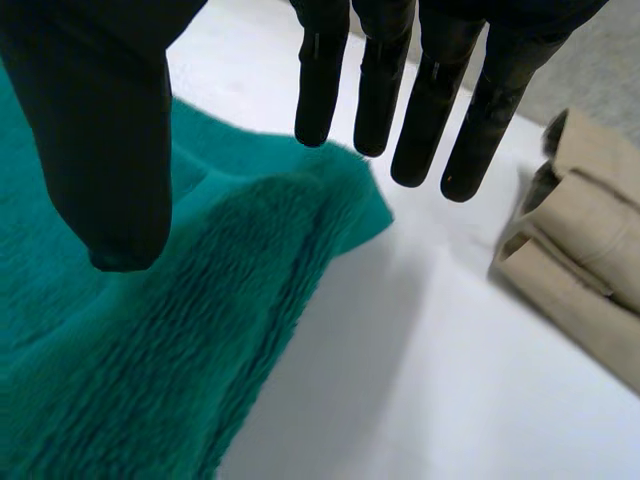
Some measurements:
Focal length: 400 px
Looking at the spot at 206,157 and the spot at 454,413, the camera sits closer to the spot at 454,413.
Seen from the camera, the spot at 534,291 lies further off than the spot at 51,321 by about 7.9 cm.
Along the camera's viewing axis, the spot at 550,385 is 18.6 cm out.
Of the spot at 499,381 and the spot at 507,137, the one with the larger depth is the spot at 507,137.
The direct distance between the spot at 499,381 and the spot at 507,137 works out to 35.4 cm.
